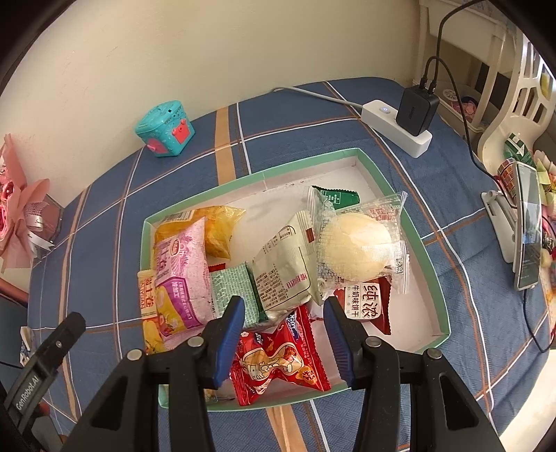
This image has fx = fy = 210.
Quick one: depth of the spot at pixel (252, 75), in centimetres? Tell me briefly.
32.4 centimeters, roughly.

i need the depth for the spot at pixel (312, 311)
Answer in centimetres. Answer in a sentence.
I'd estimate 16.7 centimeters.

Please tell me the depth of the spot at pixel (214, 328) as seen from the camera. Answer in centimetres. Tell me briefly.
Maybe 8.7 centimeters.

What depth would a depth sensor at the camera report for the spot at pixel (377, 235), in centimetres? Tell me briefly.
Around 13.5 centimeters.

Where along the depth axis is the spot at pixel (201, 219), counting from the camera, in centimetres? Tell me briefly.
17.8 centimeters.

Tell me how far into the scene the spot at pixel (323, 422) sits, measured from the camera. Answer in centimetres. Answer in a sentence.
The depth is 14.6 centimeters.

